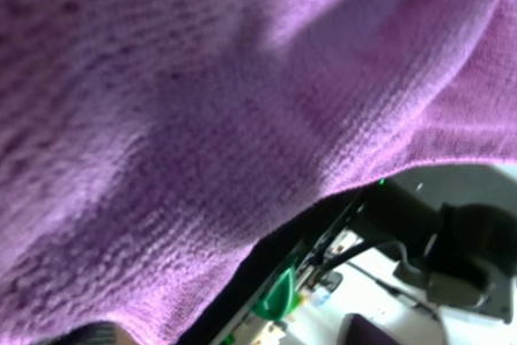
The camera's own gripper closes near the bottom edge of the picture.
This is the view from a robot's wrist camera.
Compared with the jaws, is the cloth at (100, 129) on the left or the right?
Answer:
Left!
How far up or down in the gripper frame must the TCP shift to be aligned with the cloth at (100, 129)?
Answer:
Jog 0.056 metres up.
